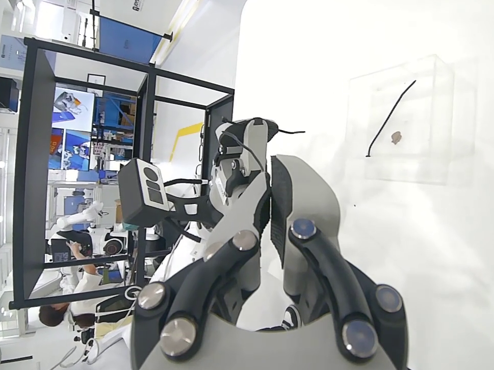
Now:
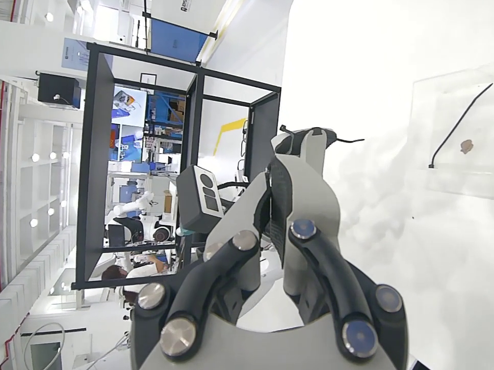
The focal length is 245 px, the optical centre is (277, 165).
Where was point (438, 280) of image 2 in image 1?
[377, 262]
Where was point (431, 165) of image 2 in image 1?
[367, 155]
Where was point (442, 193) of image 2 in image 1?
[378, 181]
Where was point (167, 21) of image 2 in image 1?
[117, 20]
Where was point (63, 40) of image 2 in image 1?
[0, 38]
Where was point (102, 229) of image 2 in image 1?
[43, 244]
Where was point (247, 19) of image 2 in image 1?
[205, 21]
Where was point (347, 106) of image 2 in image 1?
[295, 104]
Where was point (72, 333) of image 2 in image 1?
[17, 362]
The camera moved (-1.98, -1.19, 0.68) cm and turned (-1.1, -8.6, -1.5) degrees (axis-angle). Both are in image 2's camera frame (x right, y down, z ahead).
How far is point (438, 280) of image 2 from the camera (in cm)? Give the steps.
Match in image 1: (377, 262)
Lens distortion: too large to triangulate
Depth ≈ 25.8 cm
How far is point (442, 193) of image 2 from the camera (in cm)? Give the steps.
Match in image 1: (378, 181)
Lens distortion: too large to triangulate
Depth ≈ 26.1 cm
